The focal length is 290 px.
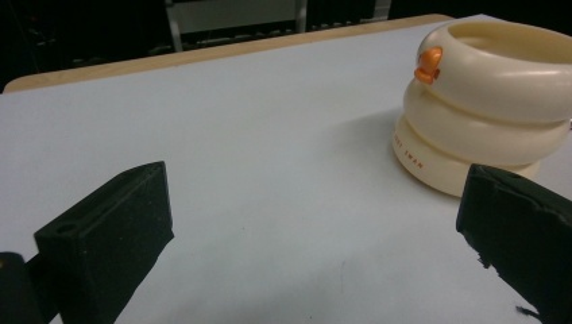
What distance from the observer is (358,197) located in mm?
212

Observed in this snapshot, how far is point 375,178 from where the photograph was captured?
0.744 feet

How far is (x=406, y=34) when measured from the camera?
0.486 metres

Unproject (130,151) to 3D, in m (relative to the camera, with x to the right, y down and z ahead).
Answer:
(-0.132, -0.009, 0.247)

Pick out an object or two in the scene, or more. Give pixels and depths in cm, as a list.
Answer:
- cup (486, 107): 16.6 cm

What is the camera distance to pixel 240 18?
172.9 cm

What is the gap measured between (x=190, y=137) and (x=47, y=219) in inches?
4.64

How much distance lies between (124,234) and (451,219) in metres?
0.201

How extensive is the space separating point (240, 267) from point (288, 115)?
16.5 cm

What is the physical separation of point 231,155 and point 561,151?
0.952 feet

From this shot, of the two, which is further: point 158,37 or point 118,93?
point 158,37

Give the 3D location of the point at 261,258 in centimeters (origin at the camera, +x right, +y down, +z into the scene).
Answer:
(-1.5, 5.7, 17.5)

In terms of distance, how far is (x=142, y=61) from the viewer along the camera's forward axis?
43.2cm

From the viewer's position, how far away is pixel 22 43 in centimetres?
103.7

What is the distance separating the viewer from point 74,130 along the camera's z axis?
0.881 feet

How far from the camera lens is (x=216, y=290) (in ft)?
0.525

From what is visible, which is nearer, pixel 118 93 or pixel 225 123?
pixel 225 123

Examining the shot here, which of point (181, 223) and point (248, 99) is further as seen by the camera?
point (248, 99)
